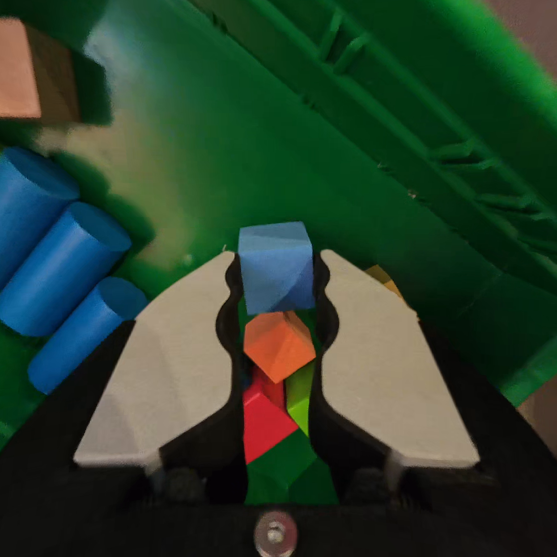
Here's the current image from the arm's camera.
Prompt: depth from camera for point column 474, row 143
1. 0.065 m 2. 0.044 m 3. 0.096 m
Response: 3

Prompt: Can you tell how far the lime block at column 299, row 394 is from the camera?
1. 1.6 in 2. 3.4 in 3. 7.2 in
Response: 3

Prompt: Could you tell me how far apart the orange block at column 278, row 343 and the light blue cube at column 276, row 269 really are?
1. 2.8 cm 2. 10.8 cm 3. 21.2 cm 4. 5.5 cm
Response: 4

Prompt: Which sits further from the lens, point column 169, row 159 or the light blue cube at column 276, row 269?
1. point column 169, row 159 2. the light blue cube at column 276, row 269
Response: 1

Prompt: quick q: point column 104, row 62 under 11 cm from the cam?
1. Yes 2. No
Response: 2

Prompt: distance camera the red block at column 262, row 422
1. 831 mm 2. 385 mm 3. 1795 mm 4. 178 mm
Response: 4

